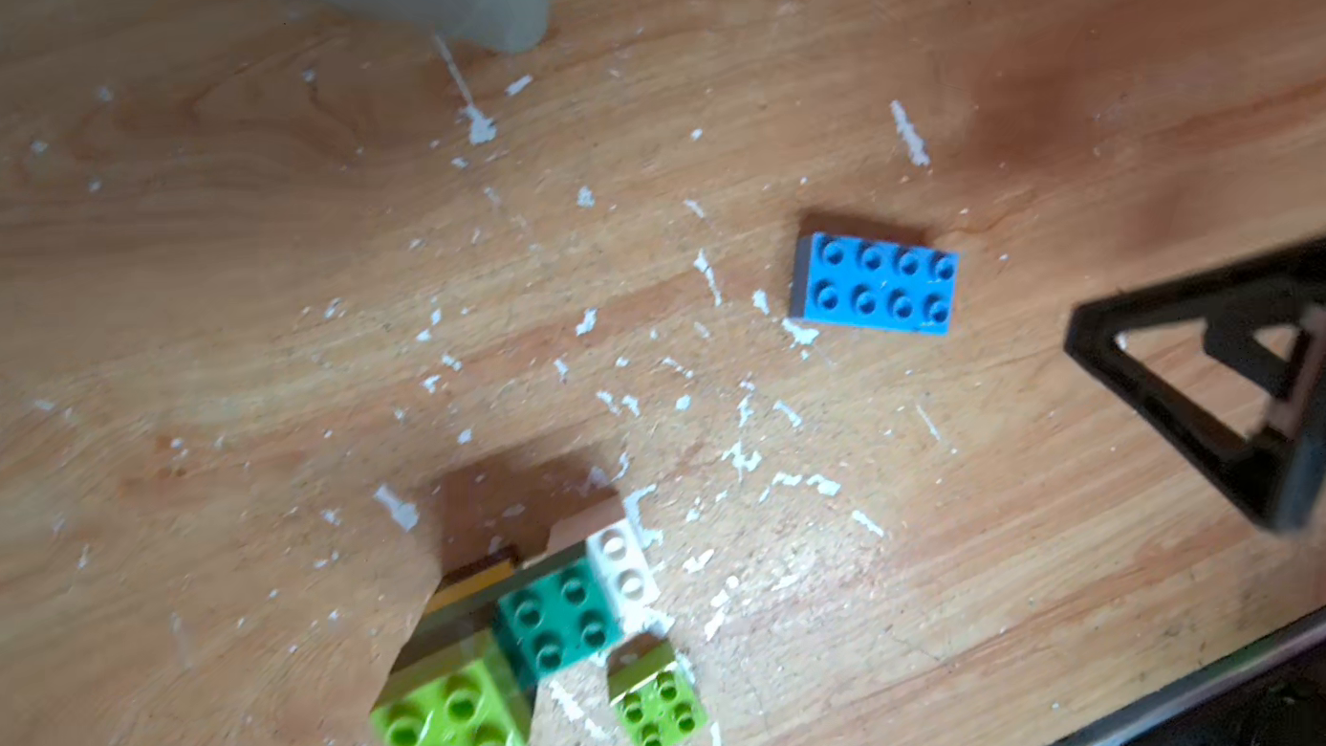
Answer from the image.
Q: For a viewer looking at a mirror reflection of this photo, which item sits on the left-hand side, the lime brick at column 652, row 691 or the blue brick at column 862, row 284?
A. the blue brick
B. the lime brick
A: A
Q: Turn the image upside down: which of the lime brick at column 652, row 691 or the blue brick at column 862, row 284 would now appear higher?
A. the lime brick
B. the blue brick
A: A
Q: If the blue brick at column 862, row 284 and the lime brick at column 652, row 691 were packed into a tray keeping their left-to-right order from the photo, which end would the lime brick at column 652, row 691 go in, right or left?
A. right
B. left
A: B
